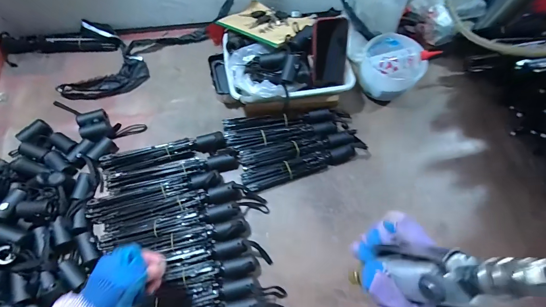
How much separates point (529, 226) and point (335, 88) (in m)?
0.52

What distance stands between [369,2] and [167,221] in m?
0.70

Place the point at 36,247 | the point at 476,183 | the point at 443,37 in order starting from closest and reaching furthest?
the point at 36,247 → the point at 476,183 → the point at 443,37

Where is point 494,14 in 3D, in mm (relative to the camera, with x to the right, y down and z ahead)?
(594, -372, 734)

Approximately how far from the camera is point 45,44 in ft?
2.42

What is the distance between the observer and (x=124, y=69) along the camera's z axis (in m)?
0.72

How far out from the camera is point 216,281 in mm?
517

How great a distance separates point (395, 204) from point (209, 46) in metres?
0.66

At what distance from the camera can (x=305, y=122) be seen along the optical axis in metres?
0.68

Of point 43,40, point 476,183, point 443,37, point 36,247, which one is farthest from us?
point 443,37

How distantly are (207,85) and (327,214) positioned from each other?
1.510 feet

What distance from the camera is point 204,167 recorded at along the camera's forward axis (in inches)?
23.95

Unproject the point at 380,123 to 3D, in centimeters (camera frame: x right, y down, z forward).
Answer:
(27.9, -7.8, 71.0)

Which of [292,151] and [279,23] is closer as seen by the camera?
[292,151]

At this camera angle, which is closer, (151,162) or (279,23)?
(151,162)

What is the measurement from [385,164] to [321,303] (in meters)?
0.35

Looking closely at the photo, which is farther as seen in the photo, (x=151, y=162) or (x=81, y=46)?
(x=81, y=46)

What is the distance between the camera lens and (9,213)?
51.9 centimetres

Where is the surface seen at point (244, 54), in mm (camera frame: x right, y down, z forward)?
(-70, -240, 663)

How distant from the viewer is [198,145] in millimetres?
640

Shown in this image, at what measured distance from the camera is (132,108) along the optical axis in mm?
698

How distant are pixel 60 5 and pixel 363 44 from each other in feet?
2.59

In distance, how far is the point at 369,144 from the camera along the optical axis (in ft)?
2.28
